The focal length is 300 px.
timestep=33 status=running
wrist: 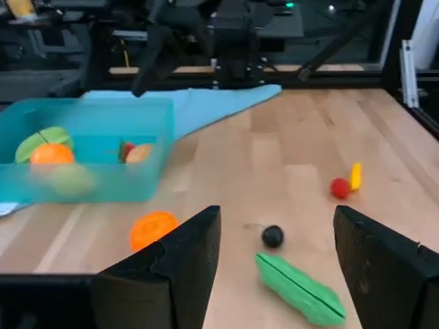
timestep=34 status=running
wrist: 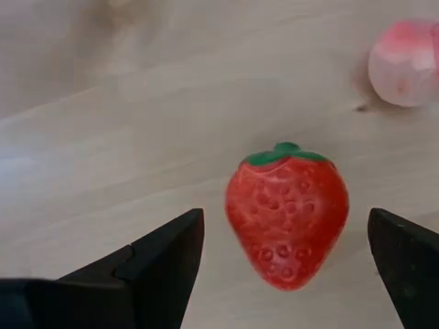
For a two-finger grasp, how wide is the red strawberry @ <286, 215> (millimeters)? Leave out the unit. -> 40
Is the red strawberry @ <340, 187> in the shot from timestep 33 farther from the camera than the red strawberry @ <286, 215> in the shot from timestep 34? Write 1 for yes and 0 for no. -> 1
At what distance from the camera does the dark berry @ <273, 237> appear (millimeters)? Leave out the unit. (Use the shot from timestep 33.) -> 316
